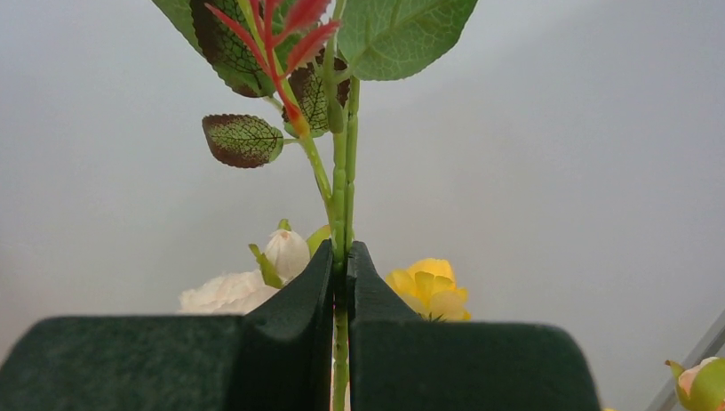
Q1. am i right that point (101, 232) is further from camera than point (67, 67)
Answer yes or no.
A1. yes

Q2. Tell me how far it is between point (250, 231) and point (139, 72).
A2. ~18.9 cm

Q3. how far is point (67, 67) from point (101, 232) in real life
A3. ~17.7 cm

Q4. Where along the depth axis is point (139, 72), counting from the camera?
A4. ~36.6 cm

